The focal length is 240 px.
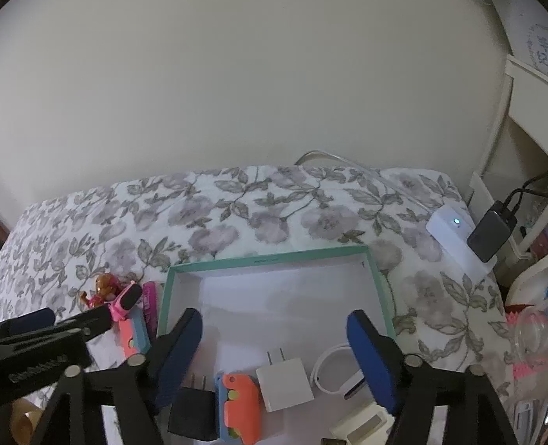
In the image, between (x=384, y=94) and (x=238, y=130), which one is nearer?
(x=384, y=94)

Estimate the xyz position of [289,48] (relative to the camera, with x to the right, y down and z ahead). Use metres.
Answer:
(0.023, -0.263, 0.294)

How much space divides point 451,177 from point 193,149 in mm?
532

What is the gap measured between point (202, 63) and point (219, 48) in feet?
0.123

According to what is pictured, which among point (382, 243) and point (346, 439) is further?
point (382, 243)

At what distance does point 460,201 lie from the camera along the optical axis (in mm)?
325

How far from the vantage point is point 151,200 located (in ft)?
1.304

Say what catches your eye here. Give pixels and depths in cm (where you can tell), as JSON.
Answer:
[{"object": "white cable coil", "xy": [330, 366]}, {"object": "black charger", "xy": [193, 411], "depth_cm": 15.5}, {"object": "cream block", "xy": [364, 429], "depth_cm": 13.2}, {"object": "teal-rimmed white box", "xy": [268, 259], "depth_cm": 26.2}, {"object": "white charger", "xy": [285, 382], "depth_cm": 17.1}, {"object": "black adapter", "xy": [491, 231]}]

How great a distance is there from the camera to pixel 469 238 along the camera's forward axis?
0.229 m

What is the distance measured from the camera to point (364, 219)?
0.316 m

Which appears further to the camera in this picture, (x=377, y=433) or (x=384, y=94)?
(x=384, y=94)

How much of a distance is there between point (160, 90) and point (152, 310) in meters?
0.358

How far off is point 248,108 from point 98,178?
418 millimetres

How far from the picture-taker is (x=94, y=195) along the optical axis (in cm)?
45.3

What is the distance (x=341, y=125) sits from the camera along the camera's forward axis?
1.243ft

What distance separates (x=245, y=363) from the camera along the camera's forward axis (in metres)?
0.207

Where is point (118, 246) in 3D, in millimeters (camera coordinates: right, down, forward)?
(-253, 34, 333)

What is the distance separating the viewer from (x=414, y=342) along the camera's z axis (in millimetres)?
200
